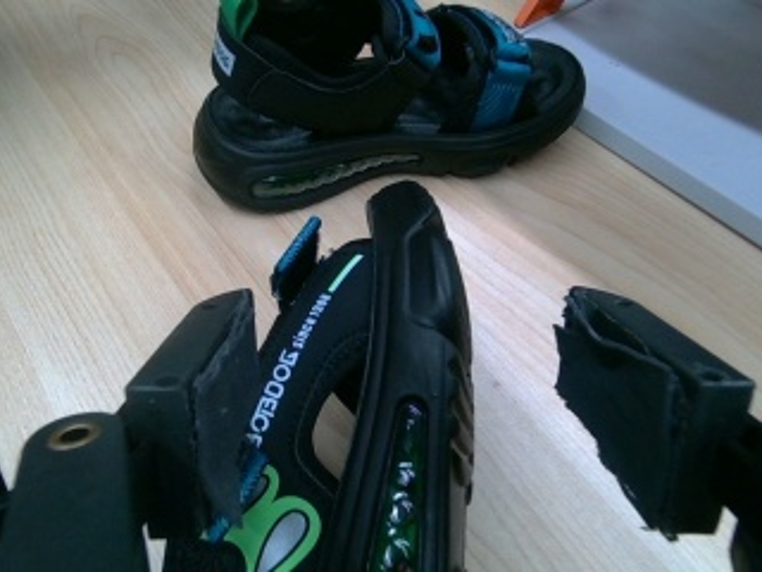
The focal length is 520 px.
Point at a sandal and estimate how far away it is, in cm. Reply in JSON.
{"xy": [322, 117], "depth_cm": 21.5}
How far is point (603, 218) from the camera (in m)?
0.250
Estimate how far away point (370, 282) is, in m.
0.131
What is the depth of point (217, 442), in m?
0.074
